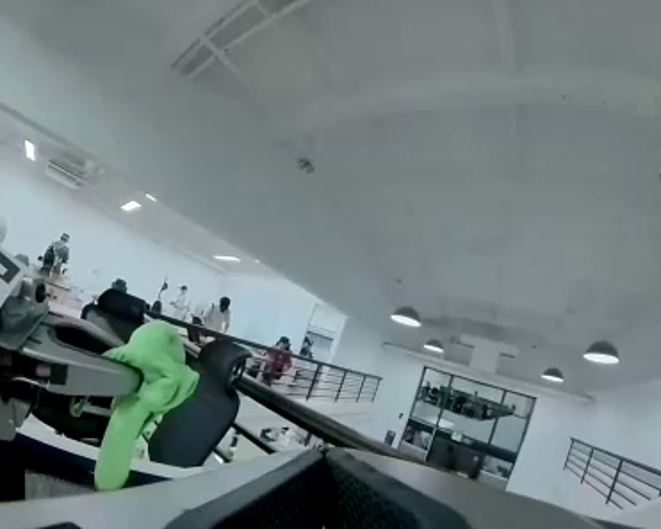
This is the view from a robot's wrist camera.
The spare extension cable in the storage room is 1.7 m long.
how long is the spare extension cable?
1.7 m

Give an estimate of the distance between the spot at pixel [291, 141] and the point located at [145, 387]. Report lengths in metres.
Approximately 3.57 meters

Find the depth of the spot at pixel [359, 503]. Report lengths in metres.
Approximately 0.07 meters

how far is it the spot at pixel [439, 510] to the spot at pixel [179, 152]
Report lengths in metres.
Approximately 3.35 meters

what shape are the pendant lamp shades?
Dome-shaped

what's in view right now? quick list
A bright green soft-looking item, black chairs, a gripper arm, railings, hanging lamps, a large window and some people in the background.

Which is farther away in this picture, the spot at pixel [448, 104] or the point located at [145, 387]?
The spot at pixel [448, 104]

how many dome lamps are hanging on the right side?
There are four hanging lamps.

